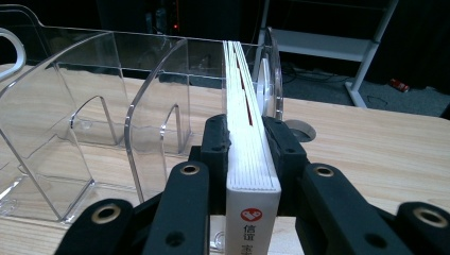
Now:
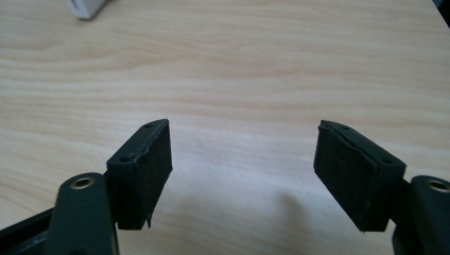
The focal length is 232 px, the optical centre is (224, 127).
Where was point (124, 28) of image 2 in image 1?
out of view
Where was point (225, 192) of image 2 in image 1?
out of view
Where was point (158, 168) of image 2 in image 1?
on the gripper
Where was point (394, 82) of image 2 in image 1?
out of view
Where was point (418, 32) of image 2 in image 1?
out of view
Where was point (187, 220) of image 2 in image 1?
out of view
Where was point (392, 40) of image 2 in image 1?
out of view
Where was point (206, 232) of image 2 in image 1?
out of view
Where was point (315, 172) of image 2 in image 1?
out of view
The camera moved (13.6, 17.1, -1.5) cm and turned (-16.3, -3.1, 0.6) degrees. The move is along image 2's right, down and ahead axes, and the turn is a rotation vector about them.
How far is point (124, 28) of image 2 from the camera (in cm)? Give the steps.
Match in image 1: out of view, so can't triangulate
Estimated depth ≈ 20.2 cm
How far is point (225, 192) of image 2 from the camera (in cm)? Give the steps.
Match in image 1: out of view, so can't triangulate
Estimated depth ≈ 11.8 cm
